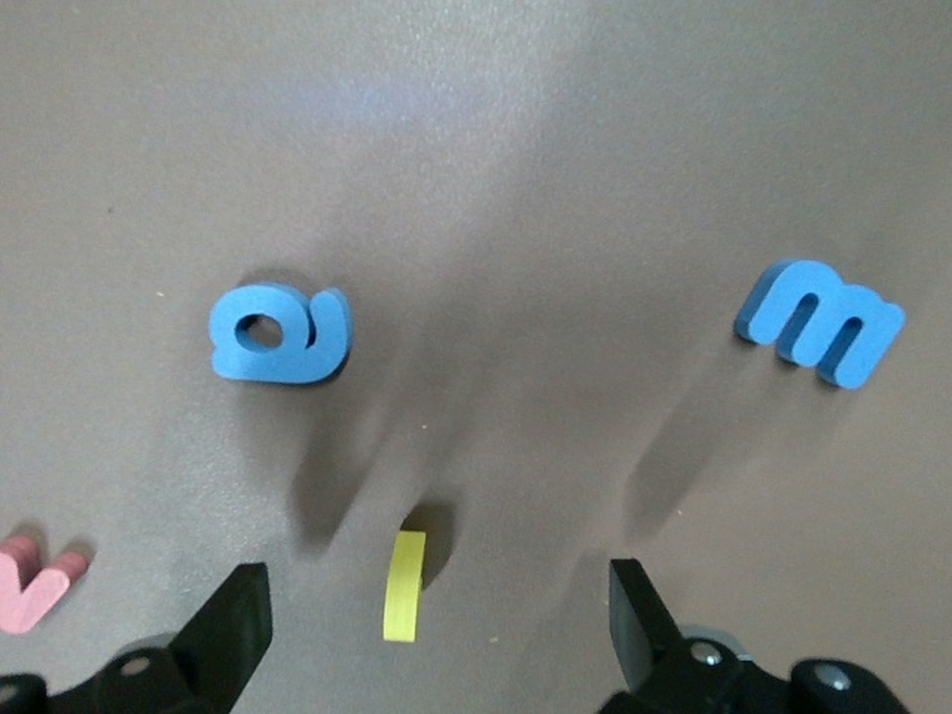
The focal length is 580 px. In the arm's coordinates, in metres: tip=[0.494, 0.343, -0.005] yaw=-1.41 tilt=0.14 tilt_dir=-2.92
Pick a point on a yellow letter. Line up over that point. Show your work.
Yellow letter: pixel (403, 583)
Going straight down, the gripper lands at: (441, 567)
Error right in the image ≈ -0.008 m
Error up in the image ≈ 0.010 m (as if seen from straight overhead; perspective puts the point's pixel below the landing spot)
Image right, in the arm's axes = (cos(yaw), sin(yaw)) = (cos(-1.41), sin(-1.41)) = (0.160, -0.987)
Image up, in the arm's axes = (-sin(yaw), cos(yaw)) = (0.987, 0.160)
Move = error right × image right + error up × image up = -0.008 × (0.160, -0.987) + 0.010 × (0.987, 0.160) = (0.009, 0.009) m
New position = tip + move = (0.494, 0.343) + (0.009, 0.009) = (0.503, 0.352) m
Distance to move = √(0.009² + 0.009²) = 0.013 m
Lined up before the move (within 0.02 m)? 0.013 < 0.02, so yes
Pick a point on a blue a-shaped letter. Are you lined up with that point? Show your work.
Blue a-shaped letter: pixel (278, 333)
Going straight down, the gripper lands at: (441, 567)
Error right in the image ≈ -0.038 m
Error up in the image ≈ 0.070 m
Image right, in the arm's axes = (cos(yaw), sin(yaw)) = (cos(-1.41), sin(-1.41)) = (0.160, -0.987)
Image up, in the arm's axes = (-sin(yaw), cos(yaw)) = (0.987, 0.160)
Move = error right × image right + error up × image up = -0.038 × (0.160, -0.987) + 0.070 × (0.987, 0.160) = (0.063, 0.049) m
New position = tip + move = (0.494, 0.343) + (0.063, 0.049) = (0.557, 0.392) m
Distance to move = √(0.063² + 0.049²) = 0.080 m
Lined up (within 0.02 m)? 0.080 ≥ 0.02, so no
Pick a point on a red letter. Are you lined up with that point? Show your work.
Red letter: pixel (31, 583)
Going straight down, the gripper lands at: (441, 567)
Error right in the image ≈ -0.110 m
Error up in the image ≈ 0.004 m
Image right, in the arm's axes = (cos(yaw), sin(yaw)) = (cos(-1.41), sin(-1.41)) = (0.160, -0.987)
Image up, in the arm's axes = (-sin(yaw), cos(yaw)) = (0.987, 0.160)
Move = error right × image right + error up × image up = -0.110 × (0.160, -0.987) + 0.004 × (0.987, 0.160) = (-0.014, 0.109) m
New position = tip + move = (0.494, 0.343) + (-0.014, 0.109) = (0.480, 0.452) m
Distance to move = √((-0.014)² + 0.109²) = 0.110 m
Lined up (within 0.02 m)? 0.110 ≥ 0.02, so no
